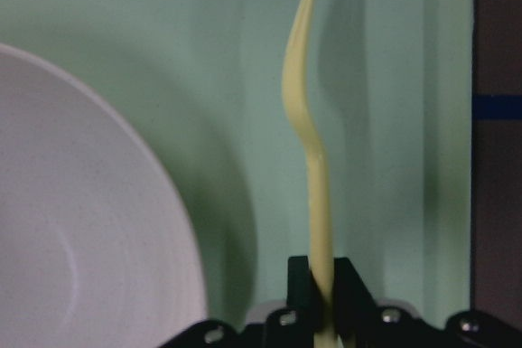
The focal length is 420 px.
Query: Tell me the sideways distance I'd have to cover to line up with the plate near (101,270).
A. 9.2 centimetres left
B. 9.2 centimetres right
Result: A. 9.2 centimetres left
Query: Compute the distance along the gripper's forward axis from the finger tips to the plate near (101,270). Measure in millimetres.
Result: 15 millimetres.
